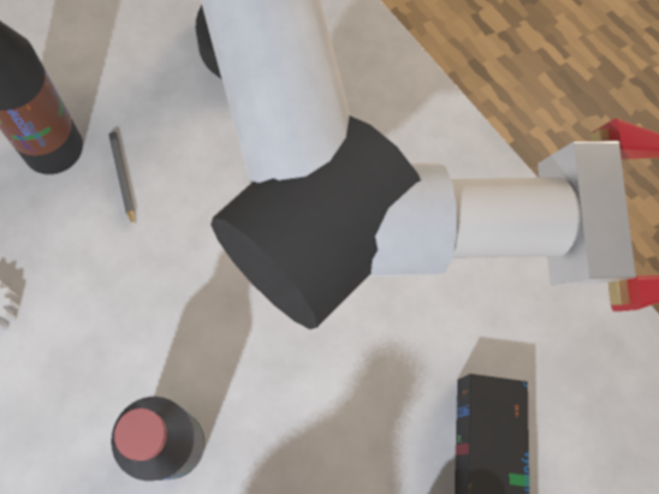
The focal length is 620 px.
Depth reading at the pen at (122, 176)?
Close to 57.5 centimetres.
I'd like to know which is nearer the camera: point (498, 278) or point (243, 75).
Point (243, 75) is closer to the camera.
How much distance separates the camera from the bottle at (156, 440)?
Estimated at 37.2 centimetres.
Give me the range from the camera to point (217, 85).
Looks like 62.9 centimetres.
Please tell me the depth of point (41, 173) as seen from the camera.
Looks like 57.6 centimetres.
Along the viewing direction, how far away is point (7, 168)?
Approximately 57.5 centimetres.
Depth reading at point (370, 344)?
Looks like 55.4 centimetres.
